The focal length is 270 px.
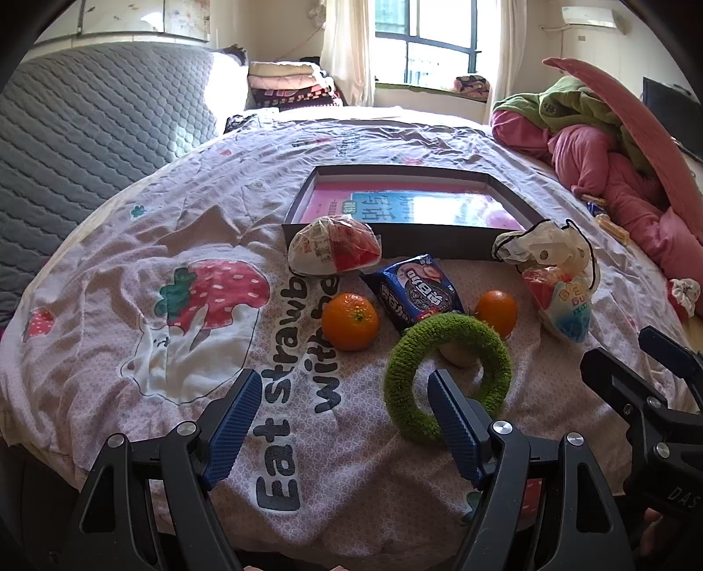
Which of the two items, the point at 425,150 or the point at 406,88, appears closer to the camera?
the point at 425,150

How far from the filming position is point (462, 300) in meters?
0.214

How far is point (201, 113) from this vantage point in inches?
33.35

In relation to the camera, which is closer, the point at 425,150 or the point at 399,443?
the point at 399,443

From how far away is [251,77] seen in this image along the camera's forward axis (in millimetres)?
1318

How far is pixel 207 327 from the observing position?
0.191 metres

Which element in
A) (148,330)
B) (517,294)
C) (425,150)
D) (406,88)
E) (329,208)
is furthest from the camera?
(406,88)

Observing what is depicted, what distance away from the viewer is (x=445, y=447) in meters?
0.125

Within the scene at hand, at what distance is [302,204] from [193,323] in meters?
0.200

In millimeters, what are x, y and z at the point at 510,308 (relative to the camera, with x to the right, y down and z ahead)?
(123, 5, 178)

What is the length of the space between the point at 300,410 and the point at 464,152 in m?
0.734

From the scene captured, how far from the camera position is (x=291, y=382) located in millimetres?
161

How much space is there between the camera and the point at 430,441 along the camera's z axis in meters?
0.124

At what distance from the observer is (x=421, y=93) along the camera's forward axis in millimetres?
2156

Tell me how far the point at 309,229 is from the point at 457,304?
129mm

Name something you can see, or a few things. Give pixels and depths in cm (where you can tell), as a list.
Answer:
- blue toy egg [560, 303]: 16.0 cm
- shallow dark box [440, 244]: 24.6 cm
- white scrunchie [545, 246]: 17.2 cm
- green fuzzy ring [400, 373]
- red-white wrapped egg [334, 251]: 20.0 cm
- blue cookie pack [418, 292]: 19.3 cm

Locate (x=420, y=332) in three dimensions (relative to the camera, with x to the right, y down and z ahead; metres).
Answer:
(0.038, 0.016, 0.138)
